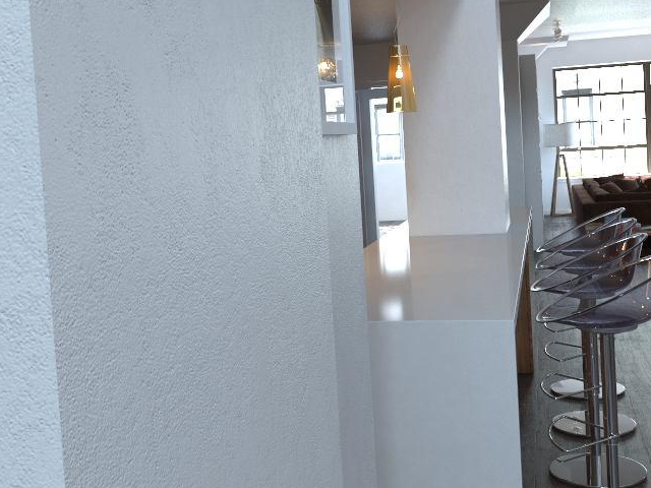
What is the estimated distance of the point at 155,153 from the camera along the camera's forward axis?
0.58 metres

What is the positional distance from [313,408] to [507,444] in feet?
7.25

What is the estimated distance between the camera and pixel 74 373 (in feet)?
1.57

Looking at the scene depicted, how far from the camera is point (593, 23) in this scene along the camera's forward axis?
13.1 metres

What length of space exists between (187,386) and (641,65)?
16.3 m

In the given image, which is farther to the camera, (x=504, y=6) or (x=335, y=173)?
(x=504, y=6)

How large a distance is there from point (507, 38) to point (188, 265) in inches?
404

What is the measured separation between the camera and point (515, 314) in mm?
3093

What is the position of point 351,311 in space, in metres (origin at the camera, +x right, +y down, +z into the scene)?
(0.05, 0.12, 1.62)

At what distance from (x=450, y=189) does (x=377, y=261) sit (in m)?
1.21

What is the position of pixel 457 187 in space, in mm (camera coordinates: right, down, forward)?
(811, -349, 5567)

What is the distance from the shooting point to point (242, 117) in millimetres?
754

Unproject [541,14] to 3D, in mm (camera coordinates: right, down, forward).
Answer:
(2496, -2648, 10331)

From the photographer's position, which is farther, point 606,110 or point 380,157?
point 380,157

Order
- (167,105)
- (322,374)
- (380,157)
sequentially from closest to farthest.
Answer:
(167,105) < (322,374) < (380,157)

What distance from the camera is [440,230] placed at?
5.62 metres

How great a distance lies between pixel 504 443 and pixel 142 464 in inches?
103

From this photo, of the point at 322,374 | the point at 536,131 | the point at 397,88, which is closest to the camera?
the point at 322,374

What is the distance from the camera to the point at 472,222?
5.57 metres

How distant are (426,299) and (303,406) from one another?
2.55 metres

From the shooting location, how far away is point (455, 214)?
559cm

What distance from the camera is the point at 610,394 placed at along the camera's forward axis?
3.24 m

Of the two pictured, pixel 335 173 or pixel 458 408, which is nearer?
pixel 335 173
